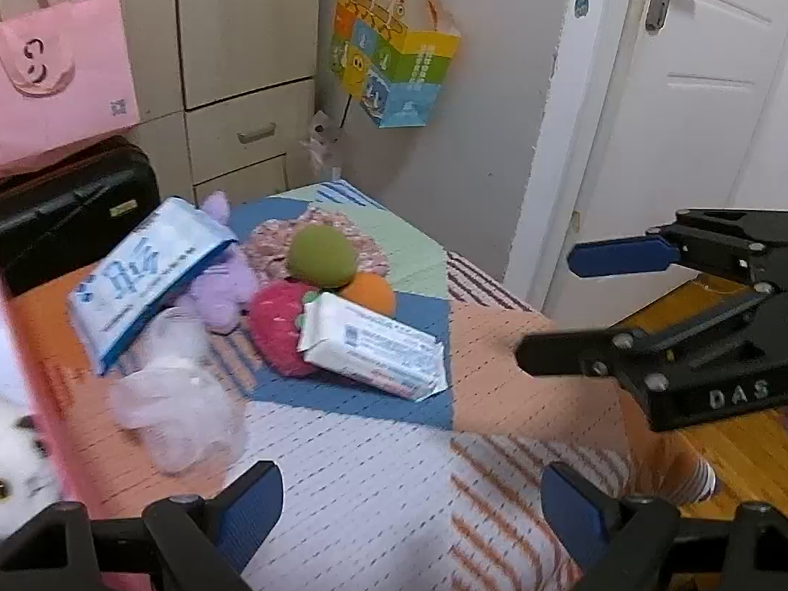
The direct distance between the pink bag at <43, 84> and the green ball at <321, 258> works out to 72.0 cm.
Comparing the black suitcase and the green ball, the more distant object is the black suitcase.
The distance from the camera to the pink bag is 65.7 cm.
